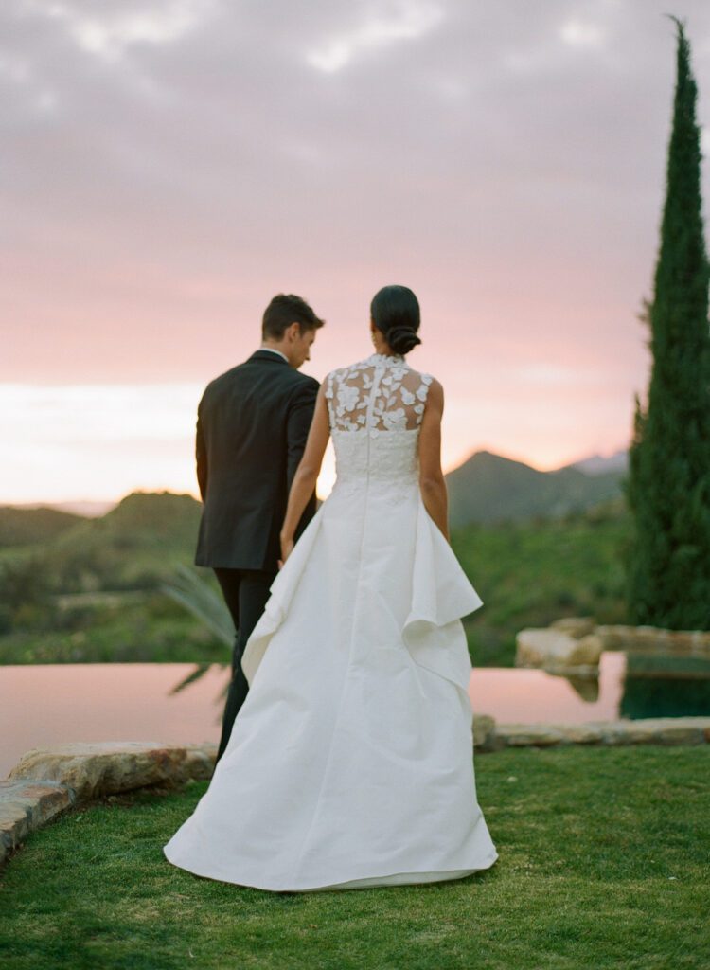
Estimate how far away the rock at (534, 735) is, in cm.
495.7
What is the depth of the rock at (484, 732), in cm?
478.9
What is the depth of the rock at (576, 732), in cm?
506.2
